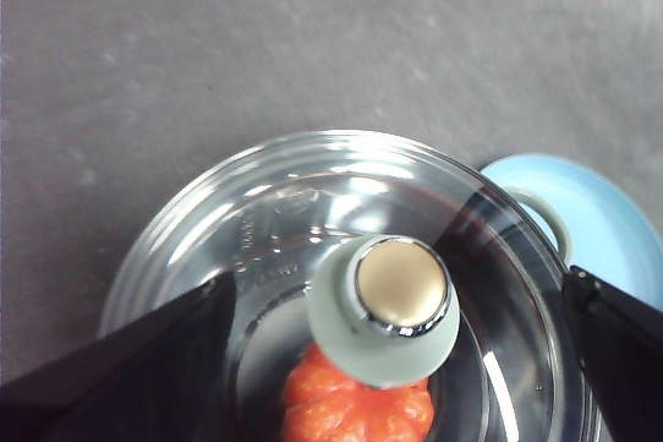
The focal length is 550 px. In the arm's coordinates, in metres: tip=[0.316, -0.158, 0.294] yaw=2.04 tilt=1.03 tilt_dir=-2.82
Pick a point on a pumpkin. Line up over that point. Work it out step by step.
Pumpkin: pixel (356, 419)
Spot straight below the gripper: (324, 438)
Gap right in the image ≈ 0.014 m
Gap up in the image ≈ 0.008 m
Image right, in the arm's axes = (cos(yaw), sin(yaw)) = (cos(2.04), sin(2.04)) = (-0.452, 0.892)
Image up, in the arm's axes = (-sin(yaw), cos(yaw)) = (-0.892, -0.452)
Move = gap right × image right + gap up × image up = 0.014 × (-0.452, 0.892) + 0.008 × (-0.892, -0.452) = (-0.013, 0.009) m
Goal = tip + move = (0.316, -0.158) + (-0.013, 0.009) = (0.303, -0.149) m
Distance to move = √((-0.013)² + 0.009²) = 0.016 m
Lined up already (within 0.02 m)? 0.016 < 0.02, so yes
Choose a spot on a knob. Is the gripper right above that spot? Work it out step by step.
Knob: pixel (385, 309)
Spot straight below the gripper: (324, 438)
Gap right in the image ≈ 0.014 m
Gap up in the image ≈ 0.032 m
Image right, in the arm's axes = (cos(yaw), sin(yaw)) = (cos(2.04), sin(2.04)) = (-0.452, 0.892)
Image up, in the arm's axes = (-sin(yaw), cos(yaw)) = (-0.892, -0.452)
Move = gap right × image right + gap up × image up = 0.014 × (-0.452, 0.892) + 0.032 × (-0.892, -0.452) = (-0.035, -0.002) m
Goal = tip + move = (0.316, -0.158) + (-0.035, -0.002) = (0.281, -0.160) m
Distance to move = √((-0.035)² + (-0.002)²) = 0.035 m
Lined up (within 0.02 m)? 0.035 ≥ 0.02, so no
